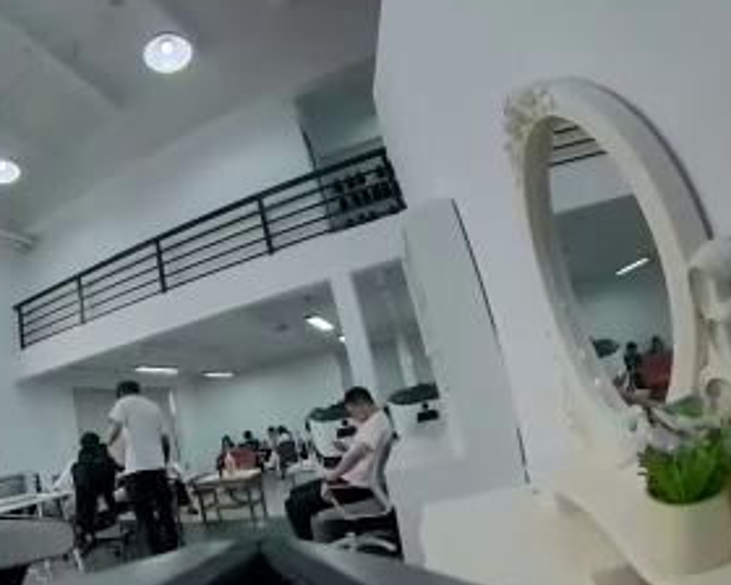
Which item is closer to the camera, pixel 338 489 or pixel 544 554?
pixel 544 554

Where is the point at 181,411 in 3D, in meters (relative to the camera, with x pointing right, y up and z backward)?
(-2.999, -1.956, -5.794)

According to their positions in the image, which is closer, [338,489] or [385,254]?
[338,489]

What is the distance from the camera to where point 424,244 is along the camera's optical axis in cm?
194.3

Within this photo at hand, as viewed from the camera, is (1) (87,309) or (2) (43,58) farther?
(1) (87,309)

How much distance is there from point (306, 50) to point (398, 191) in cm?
238.7

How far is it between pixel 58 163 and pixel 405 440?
638.2cm

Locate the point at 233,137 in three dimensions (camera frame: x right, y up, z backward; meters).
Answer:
(-1.728, 2.202, -5.136)

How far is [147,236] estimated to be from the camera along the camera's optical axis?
4.911 m

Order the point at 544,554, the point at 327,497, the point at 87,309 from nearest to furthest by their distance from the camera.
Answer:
the point at 544,554 → the point at 327,497 → the point at 87,309

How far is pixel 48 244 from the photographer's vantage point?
5217 millimetres

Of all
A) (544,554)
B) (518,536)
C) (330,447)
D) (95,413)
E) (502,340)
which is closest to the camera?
(544,554)

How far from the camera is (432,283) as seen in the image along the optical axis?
6.219 ft

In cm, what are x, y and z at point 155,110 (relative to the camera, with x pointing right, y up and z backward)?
(-286.2, 273.0, -495.5)

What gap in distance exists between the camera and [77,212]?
5266mm

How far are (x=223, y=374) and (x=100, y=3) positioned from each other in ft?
17.740

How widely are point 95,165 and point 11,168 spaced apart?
1.329 m

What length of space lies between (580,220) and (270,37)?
4.425m

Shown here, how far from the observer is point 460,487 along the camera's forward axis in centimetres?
167.3

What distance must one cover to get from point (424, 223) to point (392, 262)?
7.865ft

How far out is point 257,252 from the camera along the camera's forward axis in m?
4.652

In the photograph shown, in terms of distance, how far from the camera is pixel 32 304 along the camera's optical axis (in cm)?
497.3

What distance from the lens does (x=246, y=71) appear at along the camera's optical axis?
16.272 ft
